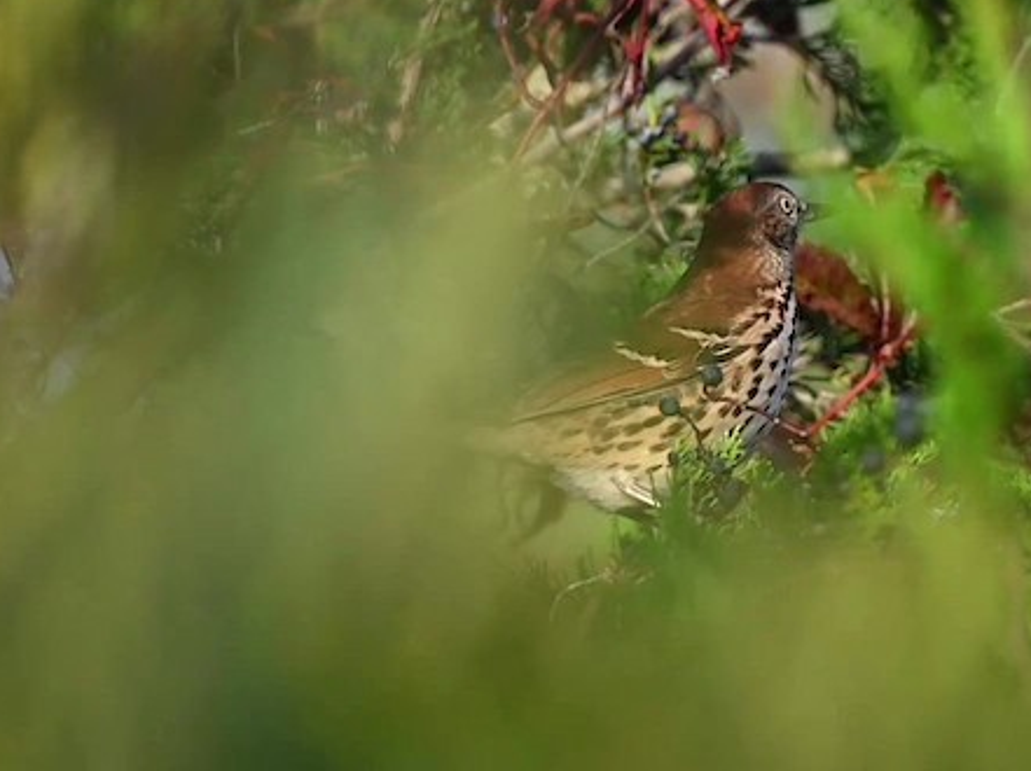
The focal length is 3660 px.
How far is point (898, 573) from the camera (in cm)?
84.0
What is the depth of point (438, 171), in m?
0.834
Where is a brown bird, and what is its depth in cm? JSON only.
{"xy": [676, 365], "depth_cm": 150.0}
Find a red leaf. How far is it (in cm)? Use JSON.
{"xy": [840, 293], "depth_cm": 151.4}
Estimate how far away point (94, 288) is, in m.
0.842
